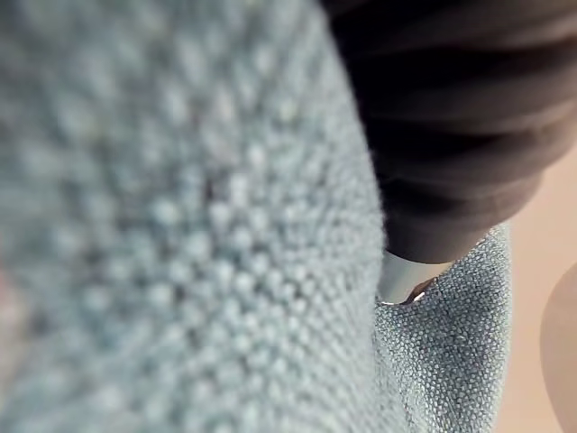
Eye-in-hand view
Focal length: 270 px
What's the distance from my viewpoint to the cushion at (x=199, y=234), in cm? 3.4 cm.
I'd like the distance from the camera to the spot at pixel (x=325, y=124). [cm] 4.3 cm.
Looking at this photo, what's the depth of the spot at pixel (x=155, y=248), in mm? 32 mm.
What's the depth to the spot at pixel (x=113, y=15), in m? 0.035 m.
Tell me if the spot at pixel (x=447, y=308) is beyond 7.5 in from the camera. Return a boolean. False
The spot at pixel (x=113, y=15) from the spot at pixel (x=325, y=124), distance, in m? 0.032 m.
